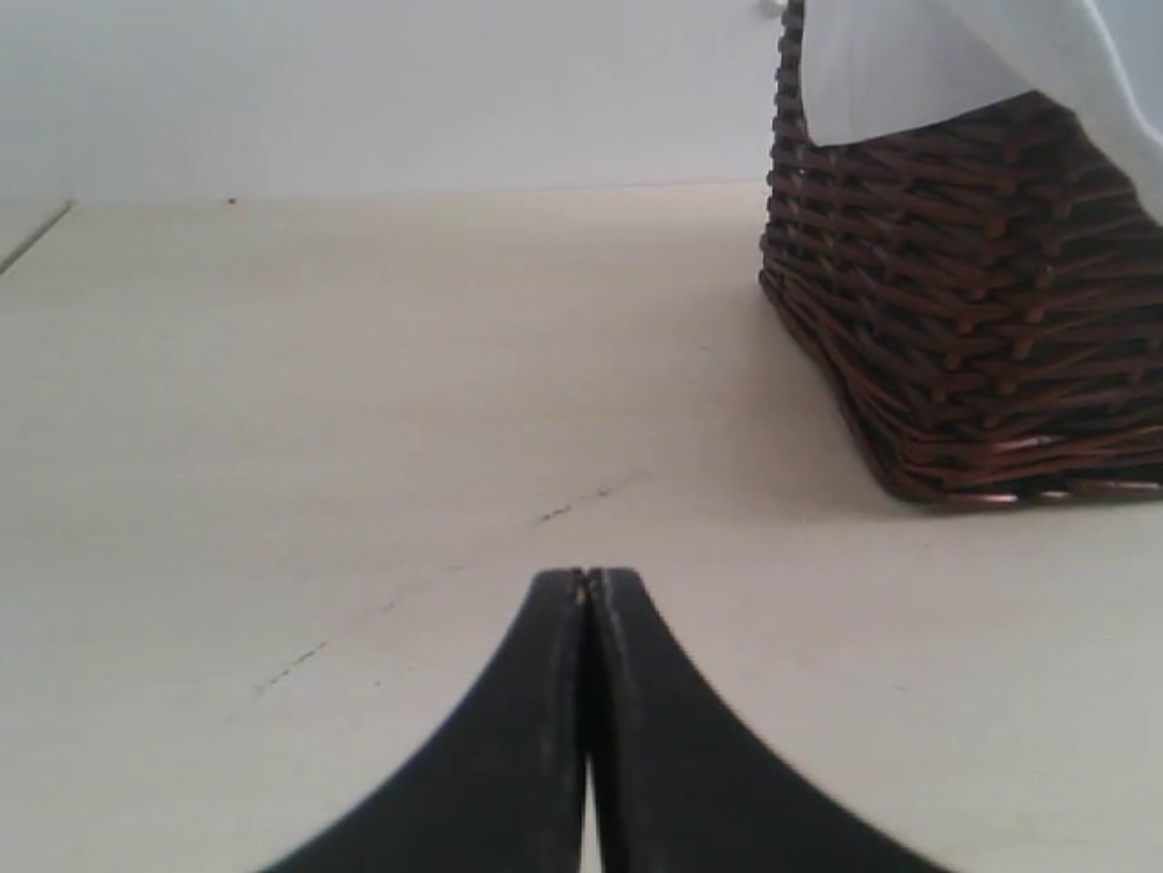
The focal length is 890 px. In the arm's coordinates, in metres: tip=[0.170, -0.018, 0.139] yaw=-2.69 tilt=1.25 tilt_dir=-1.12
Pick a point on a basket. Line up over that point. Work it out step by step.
Basket: at (982, 310)
Going straight down, the gripper lands: below the picture
Gap right in the picture ≈ 0.153 m
Gap up in the picture ≈ 0.216 m
Picture right, in the arm's axes = (cos(yaw), sin(yaw)) = (cos(-2.69), sin(-2.69)) = (-0.900, -0.436)
Picture up, in the arm's axes = (-sin(yaw), cos(yaw)) = (0.436, -0.900)
Move = gap right * picture right + gap up * picture up = 0.153 * (-0.900, -0.436) + 0.216 * (0.436, -0.900) = (-0.044, -0.261) m
Target = tip + move = (0.170, -0.018) + (-0.044, -0.261) = (0.126, -0.279) m
Length of the move = sqrt((-0.044)^2 + (-0.261)^2) = 0.265 m
Lined up to begin with (within 0.02 m)? 0.265 >= 0.02, so no
